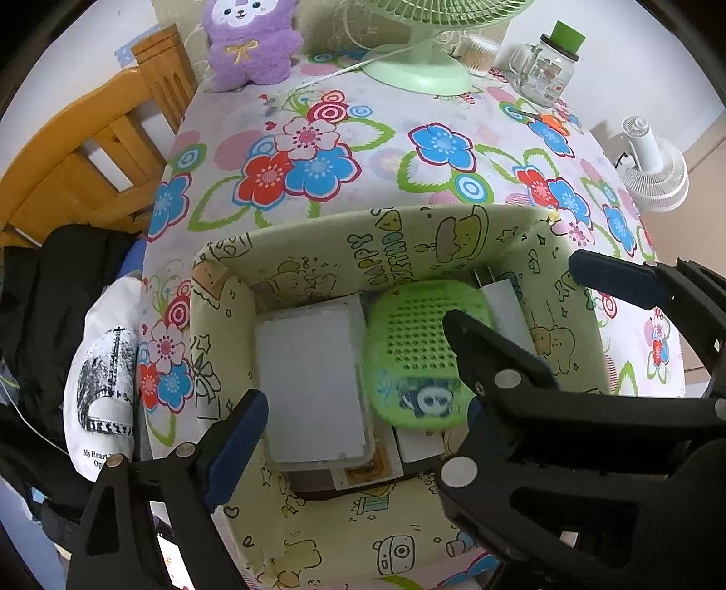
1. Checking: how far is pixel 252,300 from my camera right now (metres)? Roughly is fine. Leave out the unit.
0.15
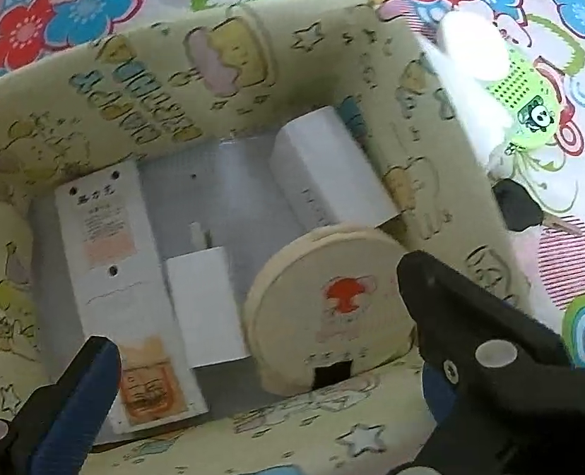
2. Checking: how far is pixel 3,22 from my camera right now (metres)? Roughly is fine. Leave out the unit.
0.24
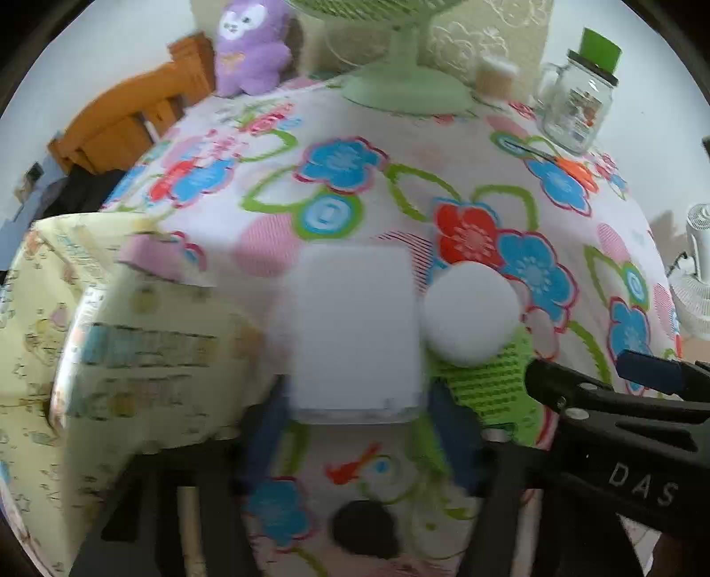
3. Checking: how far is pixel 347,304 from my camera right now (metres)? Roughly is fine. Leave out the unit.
0.11
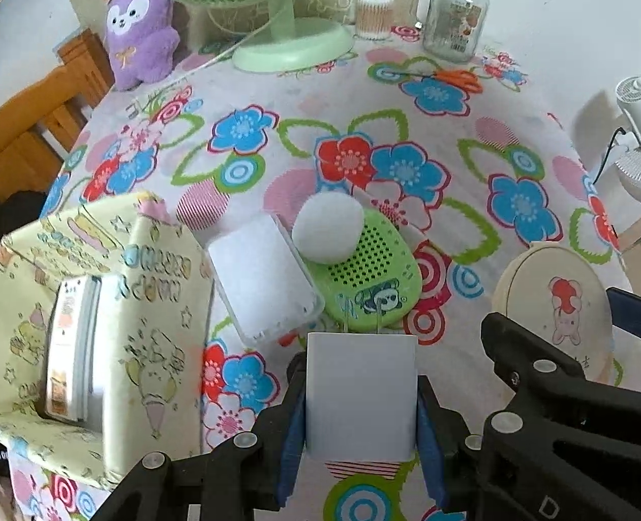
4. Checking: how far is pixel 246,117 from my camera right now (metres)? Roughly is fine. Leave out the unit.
0.31
